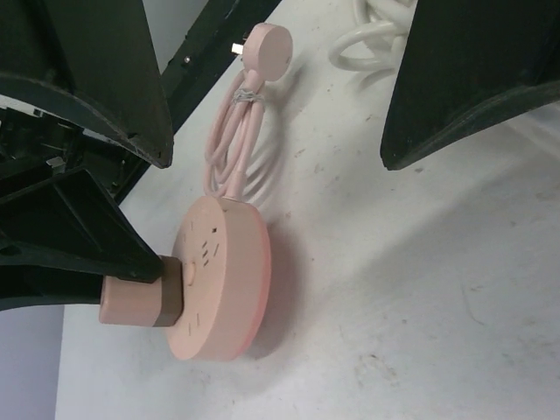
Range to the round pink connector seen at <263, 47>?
25.0 centimetres
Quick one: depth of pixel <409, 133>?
12.4 centimetres
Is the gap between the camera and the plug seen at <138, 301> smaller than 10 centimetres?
No
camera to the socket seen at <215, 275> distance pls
20.1 centimetres
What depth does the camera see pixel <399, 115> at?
13.2 centimetres
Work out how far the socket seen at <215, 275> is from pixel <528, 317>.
14.0 centimetres
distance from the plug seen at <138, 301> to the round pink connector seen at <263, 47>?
17.9 centimetres
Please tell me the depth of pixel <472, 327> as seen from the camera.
16.0 centimetres
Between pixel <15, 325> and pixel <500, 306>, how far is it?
68.8 centimetres
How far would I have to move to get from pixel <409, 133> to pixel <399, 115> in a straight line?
1.1 centimetres
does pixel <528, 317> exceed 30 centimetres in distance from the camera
No
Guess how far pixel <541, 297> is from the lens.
14.6 centimetres
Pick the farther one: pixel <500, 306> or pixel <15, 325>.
Pixel <15, 325>
